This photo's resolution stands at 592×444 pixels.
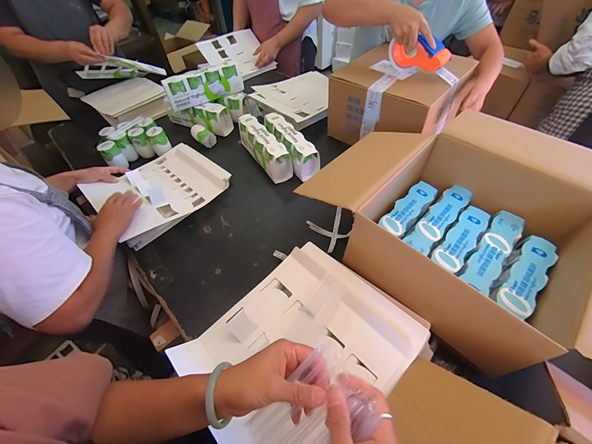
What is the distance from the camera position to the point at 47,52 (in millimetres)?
1021

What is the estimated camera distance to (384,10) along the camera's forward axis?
0.692 metres

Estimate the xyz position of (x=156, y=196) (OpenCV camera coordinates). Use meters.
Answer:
(-0.396, -0.071, 0.754)

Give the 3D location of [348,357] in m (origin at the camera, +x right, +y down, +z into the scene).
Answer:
(0.086, 0.223, 0.436)

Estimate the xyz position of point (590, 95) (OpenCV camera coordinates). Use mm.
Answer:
(1000, -431, 900)

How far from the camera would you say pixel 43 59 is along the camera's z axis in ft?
3.418

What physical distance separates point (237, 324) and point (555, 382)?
1.512ft

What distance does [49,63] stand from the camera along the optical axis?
106.3 cm

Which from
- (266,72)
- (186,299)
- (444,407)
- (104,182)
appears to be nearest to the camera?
(444,407)

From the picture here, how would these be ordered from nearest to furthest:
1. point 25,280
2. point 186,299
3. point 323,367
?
point 323,367, point 25,280, point 186,299

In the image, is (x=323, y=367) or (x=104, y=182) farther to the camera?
(x=104, y=182)

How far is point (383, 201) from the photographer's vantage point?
557mm

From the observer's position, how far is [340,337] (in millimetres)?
451

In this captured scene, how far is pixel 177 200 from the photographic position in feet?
2.494

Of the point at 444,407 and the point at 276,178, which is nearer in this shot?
the point at 444,407

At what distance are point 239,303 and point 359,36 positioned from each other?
0.968m

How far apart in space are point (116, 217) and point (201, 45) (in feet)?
3.442

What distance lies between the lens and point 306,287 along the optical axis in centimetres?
49.9

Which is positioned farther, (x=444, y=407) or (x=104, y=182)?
(x=104, y=182)

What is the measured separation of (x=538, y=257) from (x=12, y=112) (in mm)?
1313

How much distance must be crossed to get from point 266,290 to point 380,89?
617 millimetres

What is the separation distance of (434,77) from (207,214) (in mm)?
741

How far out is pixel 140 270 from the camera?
660mm
